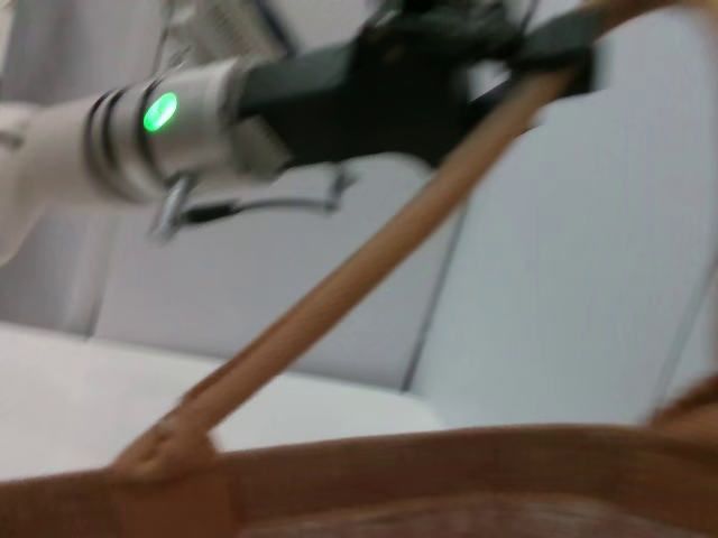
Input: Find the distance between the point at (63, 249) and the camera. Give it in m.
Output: ~0.741 meters.
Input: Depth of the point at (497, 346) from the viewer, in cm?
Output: ~73.4 centimeters.
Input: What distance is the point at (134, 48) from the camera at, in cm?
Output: ~71.6 centimeters.
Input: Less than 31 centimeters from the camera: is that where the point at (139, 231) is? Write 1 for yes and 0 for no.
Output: 0
